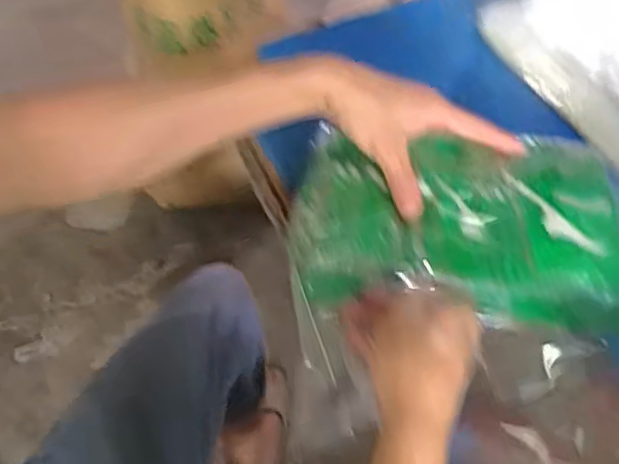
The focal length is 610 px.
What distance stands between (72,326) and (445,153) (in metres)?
1.029

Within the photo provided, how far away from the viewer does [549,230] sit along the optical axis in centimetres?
47.9

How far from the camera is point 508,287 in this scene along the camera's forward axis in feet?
1.546

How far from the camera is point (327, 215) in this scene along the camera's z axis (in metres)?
0.491

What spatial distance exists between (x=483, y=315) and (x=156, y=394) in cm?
39.4

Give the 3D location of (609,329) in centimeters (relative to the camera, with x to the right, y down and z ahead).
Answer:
(23.0, 7.5, 46.3)

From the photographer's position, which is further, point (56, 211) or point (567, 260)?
point (56, 211)

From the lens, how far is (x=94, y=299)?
1.321 metres

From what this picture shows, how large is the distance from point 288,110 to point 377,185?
93mm

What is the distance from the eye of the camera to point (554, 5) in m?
0.651

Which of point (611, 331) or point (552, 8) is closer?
point (611, 331)

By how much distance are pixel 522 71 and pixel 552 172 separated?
170 mm

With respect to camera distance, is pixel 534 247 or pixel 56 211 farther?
pixel 56 211

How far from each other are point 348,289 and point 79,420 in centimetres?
36.4

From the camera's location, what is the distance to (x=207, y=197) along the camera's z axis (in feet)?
4.414

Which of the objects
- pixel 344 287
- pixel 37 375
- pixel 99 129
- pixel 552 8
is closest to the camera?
pixel 99 129

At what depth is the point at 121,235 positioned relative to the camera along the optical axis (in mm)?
1377

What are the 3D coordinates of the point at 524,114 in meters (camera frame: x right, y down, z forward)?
(0.247, -0.135, 0.698)

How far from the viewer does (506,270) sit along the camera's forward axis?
47.3 cm

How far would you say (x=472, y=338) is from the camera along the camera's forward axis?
1.290 ft

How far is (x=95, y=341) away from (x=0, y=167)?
0.931 meters

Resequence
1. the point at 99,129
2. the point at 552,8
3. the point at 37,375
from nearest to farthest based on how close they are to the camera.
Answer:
the point at 99,129
the point at 552,8
the point at 37,375

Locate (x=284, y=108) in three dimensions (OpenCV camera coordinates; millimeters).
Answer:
(-19, -96, 475)
